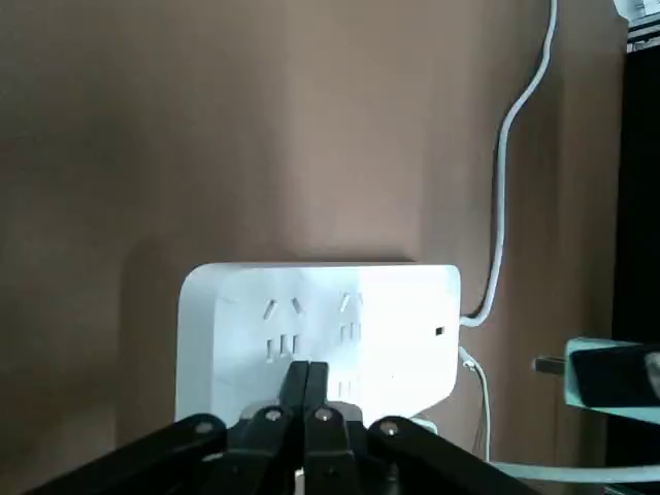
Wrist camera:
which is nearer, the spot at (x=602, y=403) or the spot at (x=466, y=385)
the spot at (x=602, y=403)

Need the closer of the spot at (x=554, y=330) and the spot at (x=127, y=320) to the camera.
the spot at (x=127, y=320)

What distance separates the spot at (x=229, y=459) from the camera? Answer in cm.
8.2 centimeters

